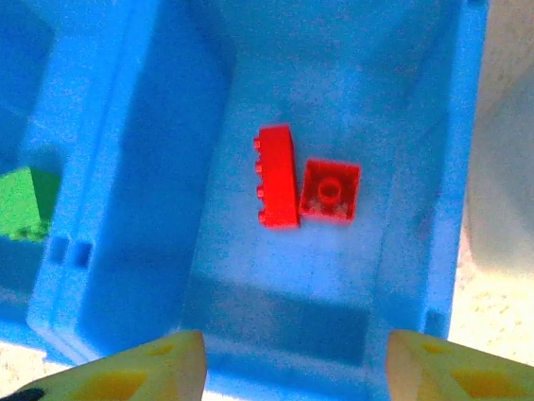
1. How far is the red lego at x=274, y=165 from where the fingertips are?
14.9 cm
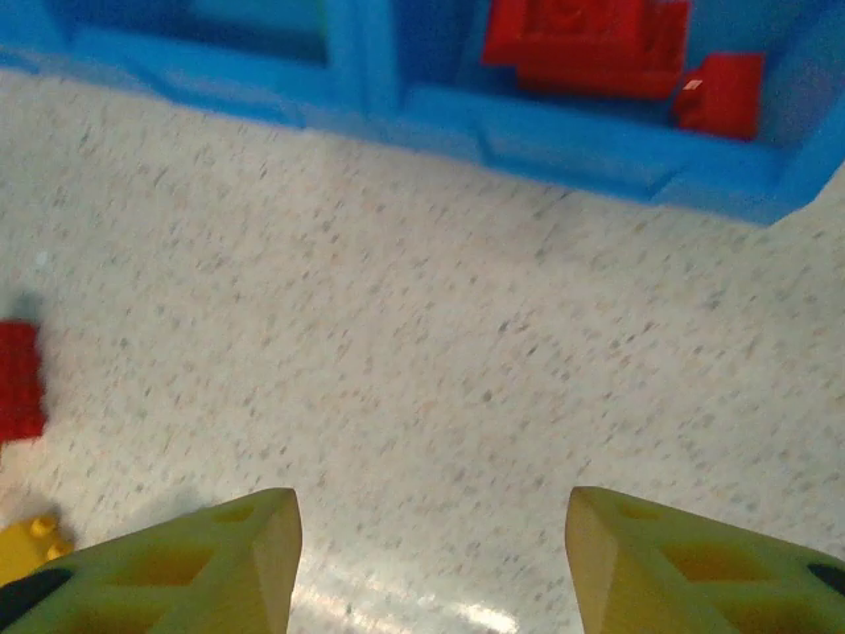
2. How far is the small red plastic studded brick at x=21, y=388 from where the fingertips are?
26.8 cm
